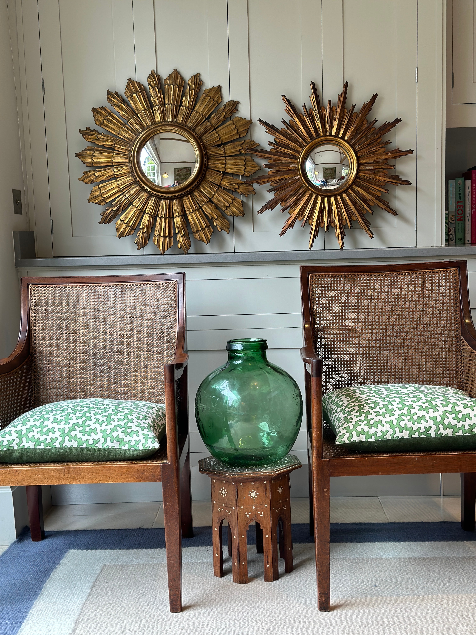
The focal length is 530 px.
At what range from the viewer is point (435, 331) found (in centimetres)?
188

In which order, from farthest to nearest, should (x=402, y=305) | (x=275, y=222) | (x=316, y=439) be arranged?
(x=275, y=222) > (x=402, y=305) > (x=316, y=439)

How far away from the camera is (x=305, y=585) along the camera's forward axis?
61.4 inches

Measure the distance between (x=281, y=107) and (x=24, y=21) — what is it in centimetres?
112

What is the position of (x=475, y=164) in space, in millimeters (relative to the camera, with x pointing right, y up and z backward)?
(1184, 761, -2645)

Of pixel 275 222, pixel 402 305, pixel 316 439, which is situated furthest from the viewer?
pixel 275 222

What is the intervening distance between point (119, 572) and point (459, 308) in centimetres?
143

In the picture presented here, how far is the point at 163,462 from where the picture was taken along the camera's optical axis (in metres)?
1.40

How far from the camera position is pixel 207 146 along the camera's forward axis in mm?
2191

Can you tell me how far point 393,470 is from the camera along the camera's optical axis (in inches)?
55.1

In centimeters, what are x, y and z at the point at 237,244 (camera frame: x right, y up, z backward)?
(0, 31, -225)

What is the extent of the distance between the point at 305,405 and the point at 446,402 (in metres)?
0.83

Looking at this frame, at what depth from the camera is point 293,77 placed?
219cm

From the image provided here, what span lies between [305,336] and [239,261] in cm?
46

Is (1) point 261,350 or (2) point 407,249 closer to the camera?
(1) point 261,350

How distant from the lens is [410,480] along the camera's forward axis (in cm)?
219

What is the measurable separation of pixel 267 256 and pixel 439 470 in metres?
1.02

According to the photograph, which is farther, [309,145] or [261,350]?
[309,145]

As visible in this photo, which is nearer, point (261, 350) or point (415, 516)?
point (261, 350)

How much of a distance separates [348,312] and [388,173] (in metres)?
0.71

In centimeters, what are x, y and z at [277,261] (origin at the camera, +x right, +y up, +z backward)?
(16, 22, -212)

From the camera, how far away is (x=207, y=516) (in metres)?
2.08

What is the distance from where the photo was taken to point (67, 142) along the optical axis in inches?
88.0
